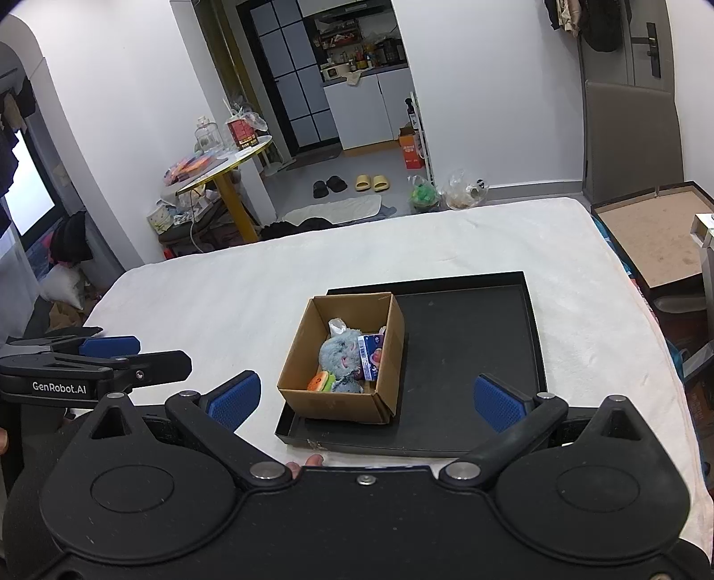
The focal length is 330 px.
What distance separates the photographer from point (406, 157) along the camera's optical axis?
2273 millimetres

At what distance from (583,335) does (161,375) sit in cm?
58.3

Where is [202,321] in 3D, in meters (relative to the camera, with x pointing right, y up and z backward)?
(-0.440, -0.075, -0.824)

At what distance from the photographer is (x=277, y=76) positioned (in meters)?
2.803

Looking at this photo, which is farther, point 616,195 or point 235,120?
point 235,120

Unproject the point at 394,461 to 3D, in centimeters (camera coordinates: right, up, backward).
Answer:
(4.1, -23.7, -42.8)

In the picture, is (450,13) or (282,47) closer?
(450,13)

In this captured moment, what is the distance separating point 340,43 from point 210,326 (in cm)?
297.3

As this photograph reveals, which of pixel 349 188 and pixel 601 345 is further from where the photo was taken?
pixel 349 188

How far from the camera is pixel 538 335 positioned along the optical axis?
0.516 meters

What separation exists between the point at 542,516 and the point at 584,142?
2.008m

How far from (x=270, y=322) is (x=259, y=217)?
4.975ft

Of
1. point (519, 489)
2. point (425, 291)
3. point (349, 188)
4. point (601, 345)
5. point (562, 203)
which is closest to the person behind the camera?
point (519, 489)

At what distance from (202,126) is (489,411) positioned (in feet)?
5.431

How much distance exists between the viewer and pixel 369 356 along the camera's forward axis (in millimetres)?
513

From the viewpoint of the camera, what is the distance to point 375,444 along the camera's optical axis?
457 millimetres

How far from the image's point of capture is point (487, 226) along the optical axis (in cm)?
80.0

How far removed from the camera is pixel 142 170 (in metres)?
1.500

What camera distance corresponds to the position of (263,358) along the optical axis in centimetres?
66.3

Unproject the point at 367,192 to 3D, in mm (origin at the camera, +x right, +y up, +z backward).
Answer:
(20, 681, -2181)

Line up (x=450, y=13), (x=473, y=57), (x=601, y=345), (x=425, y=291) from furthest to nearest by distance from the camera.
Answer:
(x=473, y=57)
(x=450, y=13)
(x=425, y=291)
(x=601, y=345)

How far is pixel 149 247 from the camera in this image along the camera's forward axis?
159.2cm

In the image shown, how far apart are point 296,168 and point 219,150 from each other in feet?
5.922
